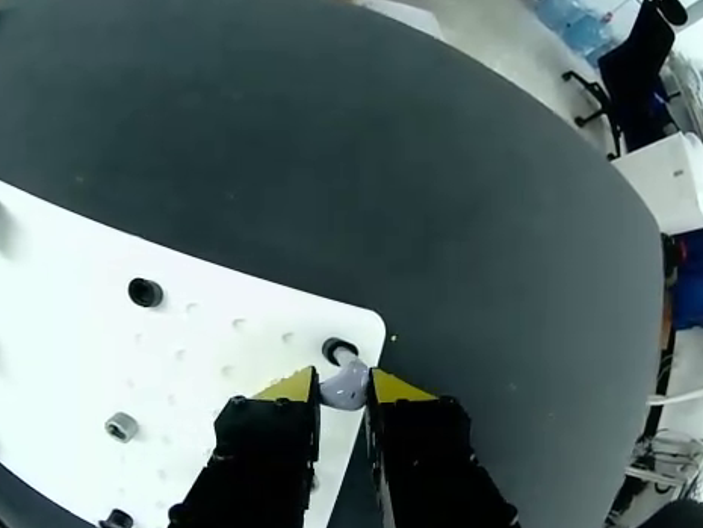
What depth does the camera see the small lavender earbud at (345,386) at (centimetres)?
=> 9.4 centimetres
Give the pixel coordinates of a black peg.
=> (339,351)
